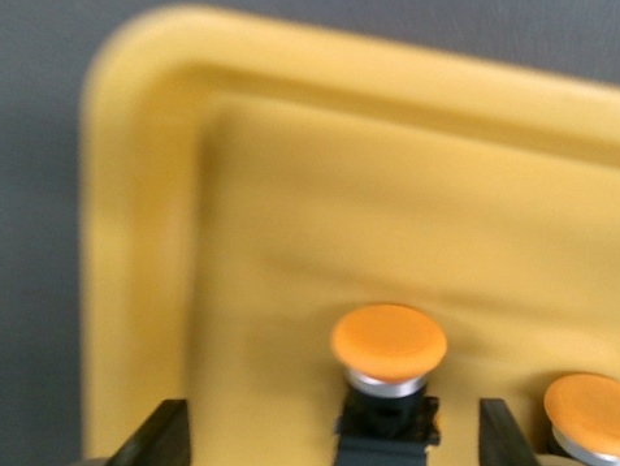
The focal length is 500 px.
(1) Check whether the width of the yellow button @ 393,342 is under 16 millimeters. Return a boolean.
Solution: false
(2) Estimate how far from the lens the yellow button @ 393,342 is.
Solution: 16.8 centimeters from the camera.
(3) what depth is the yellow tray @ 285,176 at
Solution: Looks like 17.9 centimeters.
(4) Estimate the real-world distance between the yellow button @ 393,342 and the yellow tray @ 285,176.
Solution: It comes to 6.9 centimeters.
